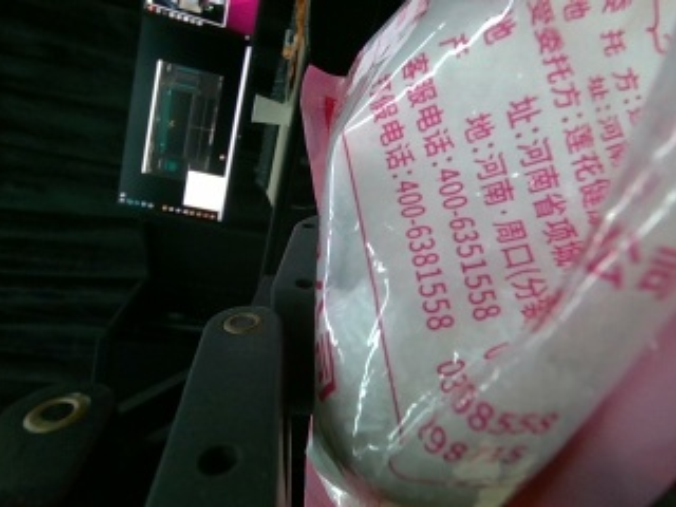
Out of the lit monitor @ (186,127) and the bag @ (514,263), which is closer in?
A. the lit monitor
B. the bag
B. the bag

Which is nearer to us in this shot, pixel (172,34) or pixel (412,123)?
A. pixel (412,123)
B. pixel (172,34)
A. pixel (412,123)

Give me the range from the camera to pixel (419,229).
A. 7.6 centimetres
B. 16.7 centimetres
A. 7.6 centimetres

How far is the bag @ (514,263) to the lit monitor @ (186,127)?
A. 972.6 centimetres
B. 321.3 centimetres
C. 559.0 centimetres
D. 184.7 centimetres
D. 184.7 centimetres

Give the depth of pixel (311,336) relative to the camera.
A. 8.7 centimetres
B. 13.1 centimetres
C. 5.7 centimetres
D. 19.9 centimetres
A. 8.7 centimetres

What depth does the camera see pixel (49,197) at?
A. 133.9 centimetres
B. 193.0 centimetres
B. 193.0 centimetres

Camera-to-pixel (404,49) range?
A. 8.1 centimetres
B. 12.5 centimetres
A. 8.1 centimetres

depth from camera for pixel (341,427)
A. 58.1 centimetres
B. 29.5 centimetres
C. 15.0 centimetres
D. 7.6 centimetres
D. 7.6 centimetres

